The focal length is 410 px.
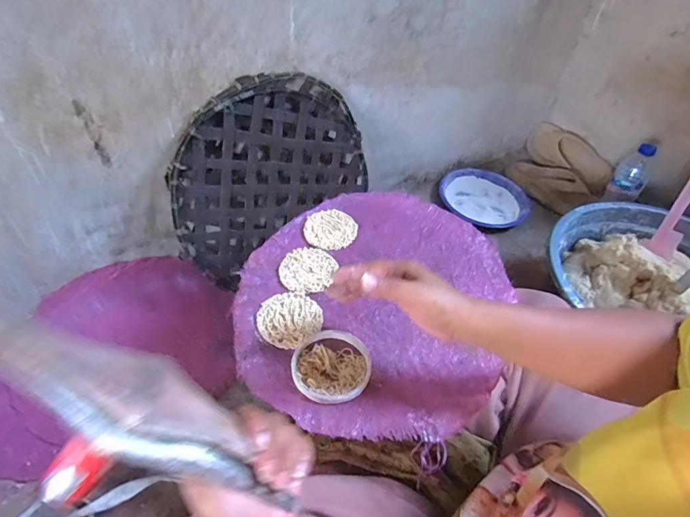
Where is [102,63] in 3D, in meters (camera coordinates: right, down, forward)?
(-0.297, -0.239, 0.507)

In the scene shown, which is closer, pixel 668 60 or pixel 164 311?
pixel 164 311

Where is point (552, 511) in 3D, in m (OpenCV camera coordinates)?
(0.140, 0.170, 0.269)

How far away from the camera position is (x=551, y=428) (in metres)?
0.493

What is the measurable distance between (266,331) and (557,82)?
1043 mm

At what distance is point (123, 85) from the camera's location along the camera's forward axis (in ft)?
1.753

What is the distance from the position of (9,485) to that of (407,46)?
2.991 feet

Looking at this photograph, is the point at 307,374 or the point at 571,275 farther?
the point at 571,275

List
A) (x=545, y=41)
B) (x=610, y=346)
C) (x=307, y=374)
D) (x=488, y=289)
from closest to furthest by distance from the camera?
(x=610, y=346) → (x=307, y=374) → (x=488, y=289) → (x=545, y=41)

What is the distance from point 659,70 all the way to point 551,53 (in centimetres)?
23.6

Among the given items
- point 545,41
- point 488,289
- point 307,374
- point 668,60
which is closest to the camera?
point 307,374

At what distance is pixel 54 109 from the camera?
1.678ft

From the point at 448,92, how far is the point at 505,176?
29.8cm

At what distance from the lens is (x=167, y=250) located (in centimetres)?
72.6

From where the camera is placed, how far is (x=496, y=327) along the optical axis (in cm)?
36.1

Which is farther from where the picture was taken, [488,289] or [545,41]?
[545,41]

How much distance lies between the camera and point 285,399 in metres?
0.421

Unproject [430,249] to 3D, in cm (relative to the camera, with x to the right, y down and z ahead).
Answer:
(12.9, -1.3, 60.0)

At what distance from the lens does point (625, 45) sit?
2.966ft

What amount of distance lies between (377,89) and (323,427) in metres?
0.617

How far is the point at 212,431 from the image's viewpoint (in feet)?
0.959

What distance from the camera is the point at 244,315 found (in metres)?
0.495

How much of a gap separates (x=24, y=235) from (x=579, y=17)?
121.8 centimetres
